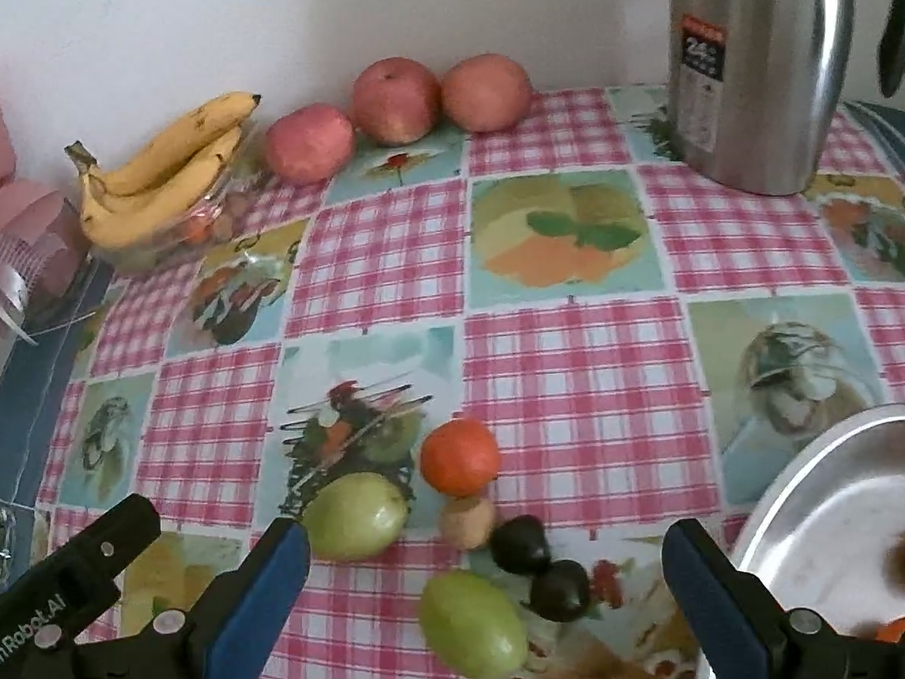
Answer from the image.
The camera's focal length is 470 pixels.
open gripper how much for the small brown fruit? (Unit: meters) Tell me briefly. Edge to edge, the small brown fruit spans 0.025 m.
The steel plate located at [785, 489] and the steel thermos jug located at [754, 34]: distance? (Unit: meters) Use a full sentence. The estimated distance from the steel thermos jug to the steel plate is 0.246 m.
